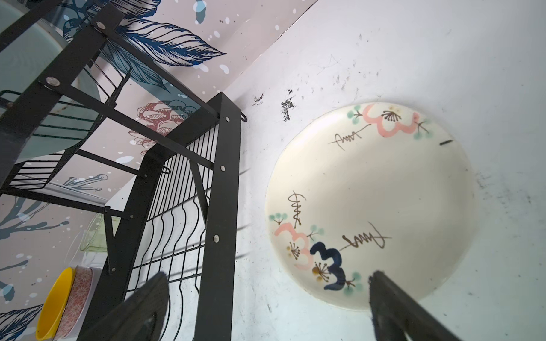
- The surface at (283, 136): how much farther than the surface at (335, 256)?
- approx. 12.7 cm
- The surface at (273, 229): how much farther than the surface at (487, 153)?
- approx. 7.1 cm
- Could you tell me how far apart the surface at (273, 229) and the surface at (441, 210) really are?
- approx. 15.8 cm
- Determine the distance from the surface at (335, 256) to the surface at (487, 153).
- approx. 15.0 cm
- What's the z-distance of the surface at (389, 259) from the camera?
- approx. 17.2 cm
